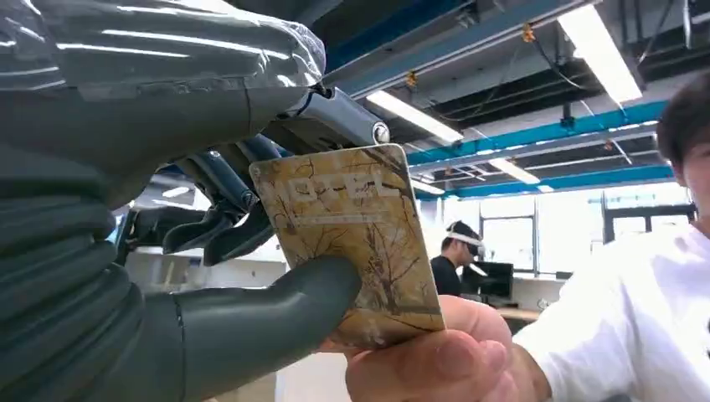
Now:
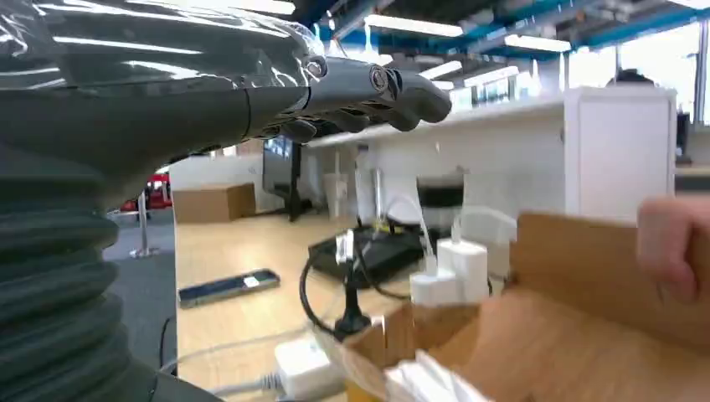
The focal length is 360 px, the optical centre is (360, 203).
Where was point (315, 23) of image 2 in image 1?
hidden
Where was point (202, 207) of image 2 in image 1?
out of view
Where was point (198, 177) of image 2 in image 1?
out of view
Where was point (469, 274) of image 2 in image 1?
out of view
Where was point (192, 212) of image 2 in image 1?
out of view
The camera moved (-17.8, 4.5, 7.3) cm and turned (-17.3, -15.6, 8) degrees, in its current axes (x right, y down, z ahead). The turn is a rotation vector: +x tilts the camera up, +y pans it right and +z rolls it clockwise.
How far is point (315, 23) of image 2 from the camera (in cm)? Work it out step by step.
Same point in image 1: hidden, so can't triangulate
Estimated depth ≈ 425.8 cm
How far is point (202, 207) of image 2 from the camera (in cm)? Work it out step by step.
Same point in image 1: out of view, so can't triangulate
Estimated depth ≈ 122.9 cm
